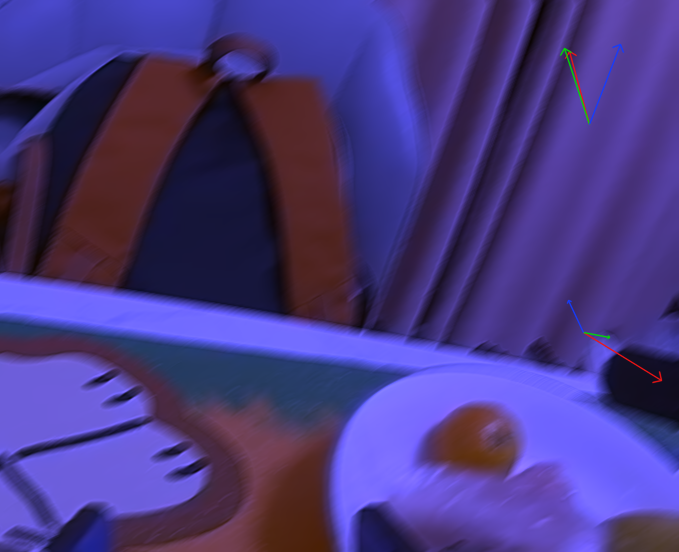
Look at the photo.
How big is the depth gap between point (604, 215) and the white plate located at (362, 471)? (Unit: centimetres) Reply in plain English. Point (604, 215) sits 146.5 cm further back.
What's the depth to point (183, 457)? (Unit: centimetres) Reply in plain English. Close to 27.9 cm.
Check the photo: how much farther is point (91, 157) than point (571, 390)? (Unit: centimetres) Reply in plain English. I'd say 11.6 cm.
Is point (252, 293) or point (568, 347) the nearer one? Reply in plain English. Looks like point (252, 293).
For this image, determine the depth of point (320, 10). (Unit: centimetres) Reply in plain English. Roughly 70.1 cm from the viewpoint.
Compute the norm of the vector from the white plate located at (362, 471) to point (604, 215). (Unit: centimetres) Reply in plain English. Estimated: 163.1 cm.
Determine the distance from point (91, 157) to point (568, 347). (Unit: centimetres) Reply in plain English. Approximately 165.2 cm.
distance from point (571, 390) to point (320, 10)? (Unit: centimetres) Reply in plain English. Around 46.9 cm.
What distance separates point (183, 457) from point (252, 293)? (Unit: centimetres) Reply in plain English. Somewhere around 29.4 cm.
